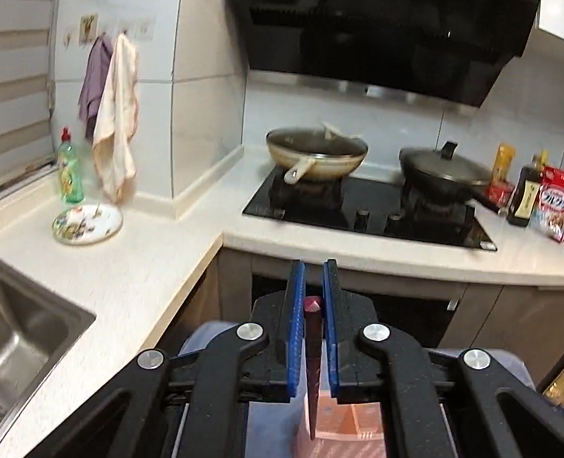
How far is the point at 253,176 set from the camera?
3.835 feet

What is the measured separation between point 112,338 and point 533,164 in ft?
4.238

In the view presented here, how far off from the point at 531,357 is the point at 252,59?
154.1 centimetres

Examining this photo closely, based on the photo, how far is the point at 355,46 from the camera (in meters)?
0.920

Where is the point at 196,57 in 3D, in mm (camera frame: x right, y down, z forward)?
(-236, -439, 743)

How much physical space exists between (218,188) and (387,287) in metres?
0.608

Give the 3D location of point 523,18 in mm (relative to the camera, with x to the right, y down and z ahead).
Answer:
(665, -565, 567)

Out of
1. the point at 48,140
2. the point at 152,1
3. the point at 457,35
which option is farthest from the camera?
the point at 48,140

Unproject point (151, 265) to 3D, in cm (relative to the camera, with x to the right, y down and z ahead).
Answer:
(-28.6, 8.7, 66.9)

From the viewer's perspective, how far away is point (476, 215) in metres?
1.029

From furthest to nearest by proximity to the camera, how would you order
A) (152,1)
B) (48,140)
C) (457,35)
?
(48,140) > (457,35) > (152,1)

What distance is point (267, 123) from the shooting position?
4.156 ft

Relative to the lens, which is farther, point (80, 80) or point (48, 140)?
point (48, 140)

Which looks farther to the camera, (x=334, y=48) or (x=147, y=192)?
(x=334, y=48)

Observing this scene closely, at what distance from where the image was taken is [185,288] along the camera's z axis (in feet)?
2.113

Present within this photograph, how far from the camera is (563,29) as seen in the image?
524 mm

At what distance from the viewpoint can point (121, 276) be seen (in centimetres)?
62.1

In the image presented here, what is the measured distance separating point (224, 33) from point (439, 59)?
27.99 inches

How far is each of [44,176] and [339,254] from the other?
3.005 ft

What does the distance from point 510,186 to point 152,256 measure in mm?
1243

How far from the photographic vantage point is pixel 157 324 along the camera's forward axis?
53.6 centimetres

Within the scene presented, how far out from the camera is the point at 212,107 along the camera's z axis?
0.937 meters

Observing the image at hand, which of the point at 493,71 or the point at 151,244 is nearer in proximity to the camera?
the point at 151,244
